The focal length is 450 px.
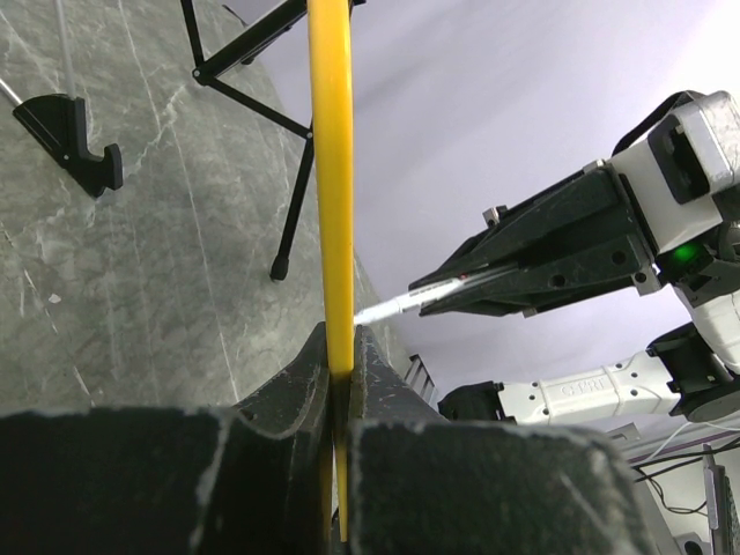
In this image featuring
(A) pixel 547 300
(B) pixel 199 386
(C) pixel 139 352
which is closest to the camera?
(A) pixel 547 300

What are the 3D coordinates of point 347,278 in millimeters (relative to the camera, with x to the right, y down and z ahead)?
(-4, 0, 86)

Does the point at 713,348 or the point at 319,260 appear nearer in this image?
the point at 713,348

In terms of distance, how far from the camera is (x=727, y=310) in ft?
1.283

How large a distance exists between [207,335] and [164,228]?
0.325ft

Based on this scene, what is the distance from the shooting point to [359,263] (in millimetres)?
821

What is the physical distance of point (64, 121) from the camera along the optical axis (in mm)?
299

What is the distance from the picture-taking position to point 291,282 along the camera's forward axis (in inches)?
21.58

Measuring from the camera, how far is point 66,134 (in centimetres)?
30.2

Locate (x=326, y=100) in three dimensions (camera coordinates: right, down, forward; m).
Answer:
(-0.006, -0.027, 0.068)

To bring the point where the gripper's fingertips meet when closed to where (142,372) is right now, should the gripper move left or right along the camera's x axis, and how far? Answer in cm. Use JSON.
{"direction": "left", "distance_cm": 14.3}

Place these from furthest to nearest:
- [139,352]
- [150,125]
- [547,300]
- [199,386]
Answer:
1. [150,125]
2. [199,386]
3. [139,352]
4. [547,300]

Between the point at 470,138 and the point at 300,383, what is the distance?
76.1 cm

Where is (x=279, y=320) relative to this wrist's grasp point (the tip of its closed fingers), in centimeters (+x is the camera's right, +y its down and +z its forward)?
(-8.9, 2.5, 33.2)

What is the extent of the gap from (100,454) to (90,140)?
391mm

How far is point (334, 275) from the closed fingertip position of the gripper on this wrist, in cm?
6.6

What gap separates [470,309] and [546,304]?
0.051 m

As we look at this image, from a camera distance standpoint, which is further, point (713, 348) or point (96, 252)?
point (713, 348)

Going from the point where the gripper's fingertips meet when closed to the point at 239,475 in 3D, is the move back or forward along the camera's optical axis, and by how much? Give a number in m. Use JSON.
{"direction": "back", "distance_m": 0.109}

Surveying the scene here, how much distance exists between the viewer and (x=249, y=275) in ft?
1.537

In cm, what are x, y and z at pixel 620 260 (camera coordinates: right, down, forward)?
(13.3, -1.0, 23.8)

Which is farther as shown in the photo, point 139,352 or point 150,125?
point 150,125

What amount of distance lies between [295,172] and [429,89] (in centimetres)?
28.0

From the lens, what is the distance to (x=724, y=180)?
195 mm

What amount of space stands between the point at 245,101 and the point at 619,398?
0.532 meters

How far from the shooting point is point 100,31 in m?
0.420

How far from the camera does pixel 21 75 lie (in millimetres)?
315
